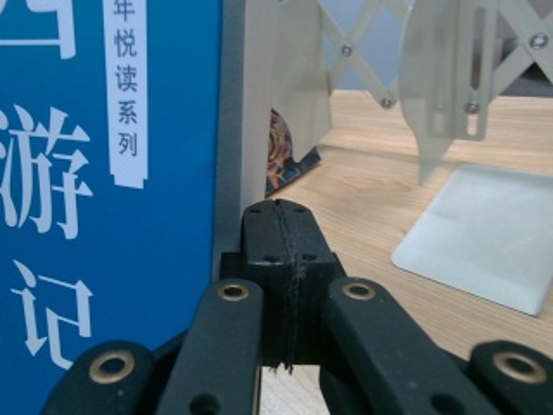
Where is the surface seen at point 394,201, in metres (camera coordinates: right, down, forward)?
(0.095, -0.005, 0.314)

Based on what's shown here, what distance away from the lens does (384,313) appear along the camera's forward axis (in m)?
0.064

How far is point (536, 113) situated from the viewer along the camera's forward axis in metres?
0.374

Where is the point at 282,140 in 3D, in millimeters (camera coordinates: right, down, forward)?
(5, -62, 355)

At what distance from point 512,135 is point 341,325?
36.1 cm

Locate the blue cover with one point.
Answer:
(49,173)

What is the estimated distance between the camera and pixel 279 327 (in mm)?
78

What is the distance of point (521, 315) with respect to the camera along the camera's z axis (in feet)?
0.705

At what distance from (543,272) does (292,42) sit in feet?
0.794

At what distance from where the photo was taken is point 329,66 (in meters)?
0.362

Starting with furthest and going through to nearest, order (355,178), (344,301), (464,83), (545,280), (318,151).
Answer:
1. (318,151)
2. (355,178)
3. (464,83)
4. (545,280)
5. (344,301)

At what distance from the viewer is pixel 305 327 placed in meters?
0.079

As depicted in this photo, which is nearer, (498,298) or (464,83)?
(498,298)

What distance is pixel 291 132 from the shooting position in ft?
1.130

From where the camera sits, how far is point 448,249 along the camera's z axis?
0.855 ft

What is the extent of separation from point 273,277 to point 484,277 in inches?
8.13

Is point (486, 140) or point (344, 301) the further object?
point (486, 140)

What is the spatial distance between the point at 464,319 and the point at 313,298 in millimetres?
177
